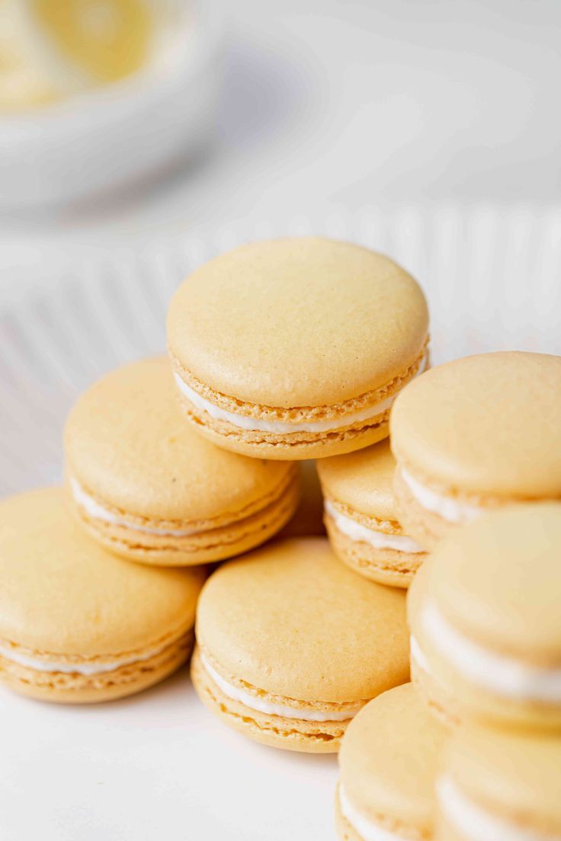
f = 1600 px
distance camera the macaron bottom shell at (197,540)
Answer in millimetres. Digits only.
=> 287
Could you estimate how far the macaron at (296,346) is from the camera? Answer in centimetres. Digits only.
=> 27.3
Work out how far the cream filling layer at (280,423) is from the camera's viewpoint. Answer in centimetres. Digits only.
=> 27.3
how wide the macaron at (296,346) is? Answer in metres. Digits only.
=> 0.045
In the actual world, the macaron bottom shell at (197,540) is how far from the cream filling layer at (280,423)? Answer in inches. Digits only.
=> 1.1
